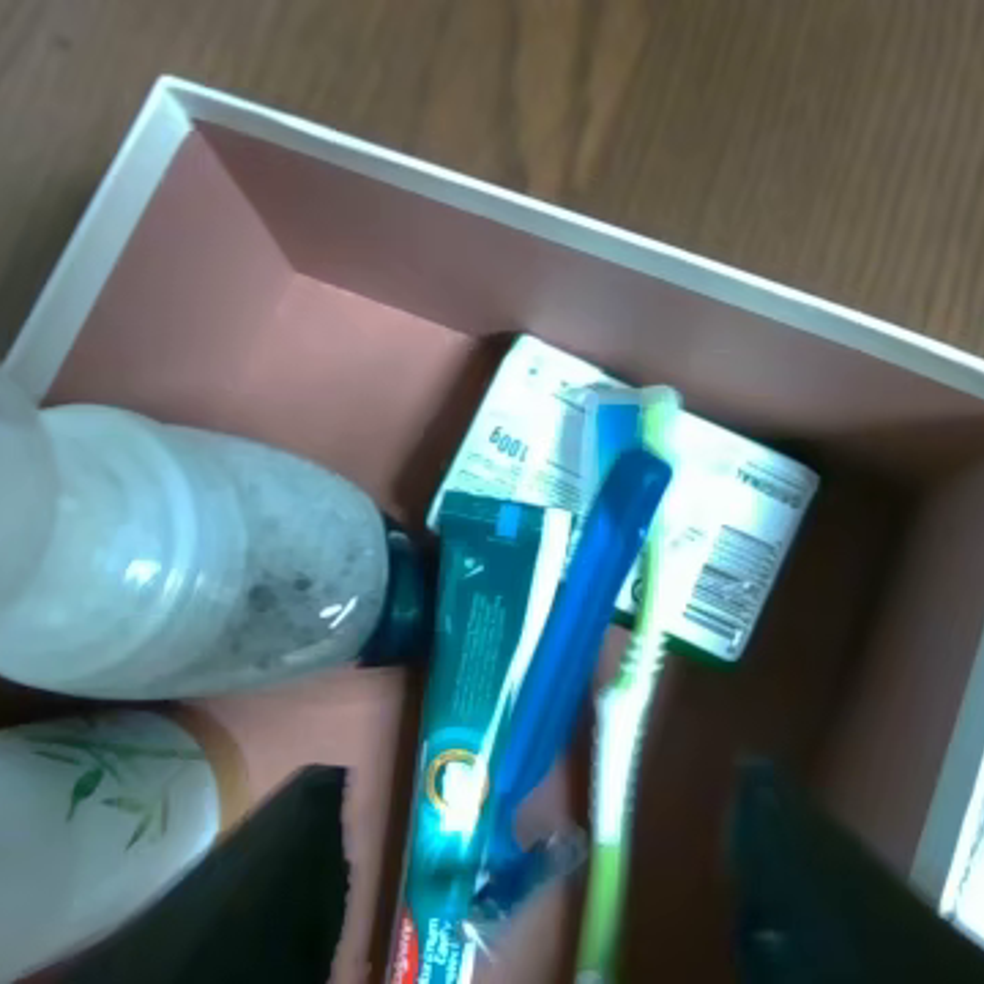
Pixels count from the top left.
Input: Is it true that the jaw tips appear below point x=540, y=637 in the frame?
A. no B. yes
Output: B
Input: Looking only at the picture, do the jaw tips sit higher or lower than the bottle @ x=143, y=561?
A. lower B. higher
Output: A
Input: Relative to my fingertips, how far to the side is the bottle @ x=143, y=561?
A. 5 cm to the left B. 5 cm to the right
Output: A
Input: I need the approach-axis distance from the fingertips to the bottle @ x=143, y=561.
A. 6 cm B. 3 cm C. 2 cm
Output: B
